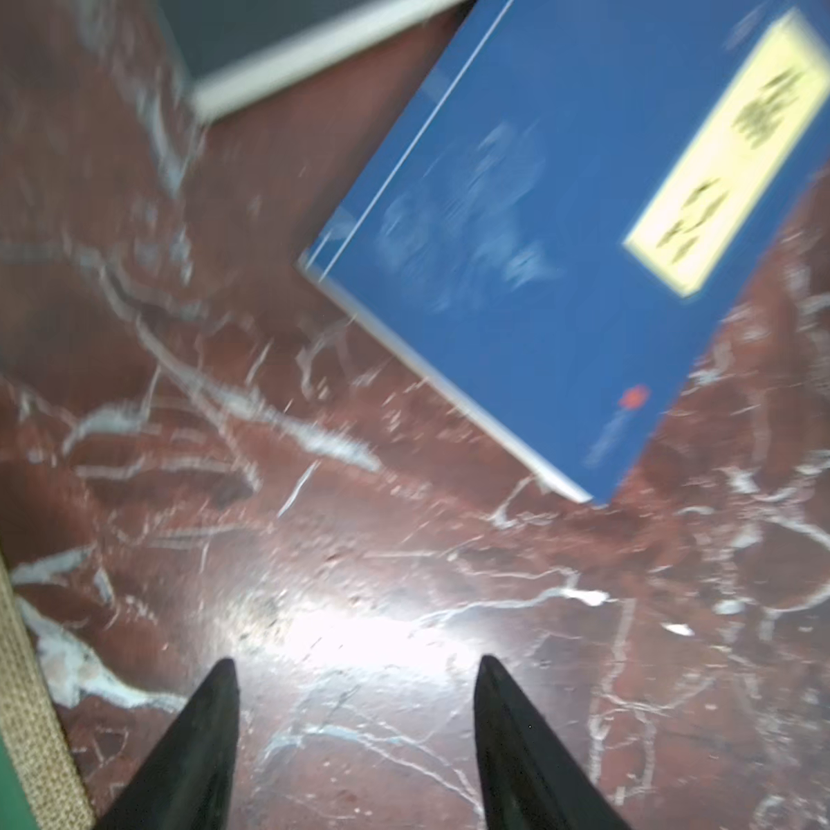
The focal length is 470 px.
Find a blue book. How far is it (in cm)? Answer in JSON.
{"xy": [548, 234], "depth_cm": 15.9}
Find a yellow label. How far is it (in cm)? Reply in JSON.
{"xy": [783, 84], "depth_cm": 16.8}
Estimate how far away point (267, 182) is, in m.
0.148
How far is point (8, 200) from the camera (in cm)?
13.4
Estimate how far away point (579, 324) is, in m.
0.163
